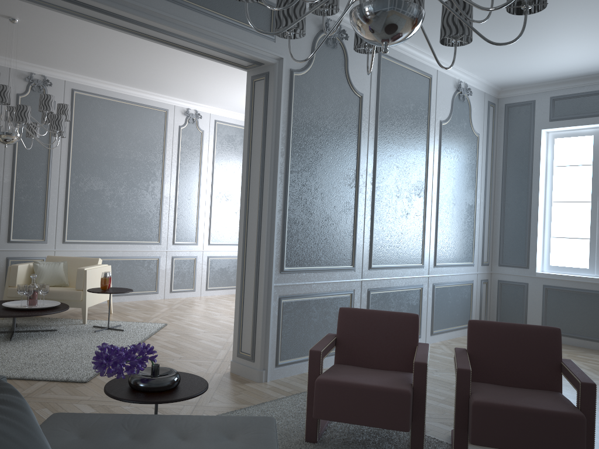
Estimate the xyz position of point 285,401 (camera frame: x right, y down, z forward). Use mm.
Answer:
(-83, 1126, 3141)

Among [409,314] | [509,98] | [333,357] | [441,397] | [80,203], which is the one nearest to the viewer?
[409,314]

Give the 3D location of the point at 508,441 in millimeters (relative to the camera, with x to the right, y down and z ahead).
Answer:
(874, 946, 2167)

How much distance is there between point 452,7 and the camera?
1.89m

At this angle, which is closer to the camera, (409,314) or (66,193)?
(409,314)

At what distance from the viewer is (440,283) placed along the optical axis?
16.9 feet

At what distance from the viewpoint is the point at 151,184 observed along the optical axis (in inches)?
272

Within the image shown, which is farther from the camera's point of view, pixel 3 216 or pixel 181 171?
pixel 181 171

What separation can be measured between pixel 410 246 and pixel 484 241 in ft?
4.72

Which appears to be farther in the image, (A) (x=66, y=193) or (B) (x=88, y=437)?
(A) (x=66, y=193)

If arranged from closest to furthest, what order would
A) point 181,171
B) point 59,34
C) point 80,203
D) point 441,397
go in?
point 441,397 < point 59,34 < point 80,203 < point 181,171

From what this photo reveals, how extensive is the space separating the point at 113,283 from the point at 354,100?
4096mm

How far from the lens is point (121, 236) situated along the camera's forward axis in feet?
21.7

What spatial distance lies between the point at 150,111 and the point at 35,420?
20.3 ft

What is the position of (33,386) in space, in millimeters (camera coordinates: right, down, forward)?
(-1650, 1064, 3219)

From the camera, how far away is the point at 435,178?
5.04 metres

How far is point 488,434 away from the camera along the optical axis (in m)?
2.19

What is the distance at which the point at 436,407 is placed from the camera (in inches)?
126

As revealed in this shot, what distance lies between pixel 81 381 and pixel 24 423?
8.14 ft

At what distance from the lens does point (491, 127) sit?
587 cm

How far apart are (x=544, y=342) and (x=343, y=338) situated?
1.03 m

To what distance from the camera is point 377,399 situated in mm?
2354

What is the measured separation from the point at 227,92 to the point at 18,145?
8.19ft
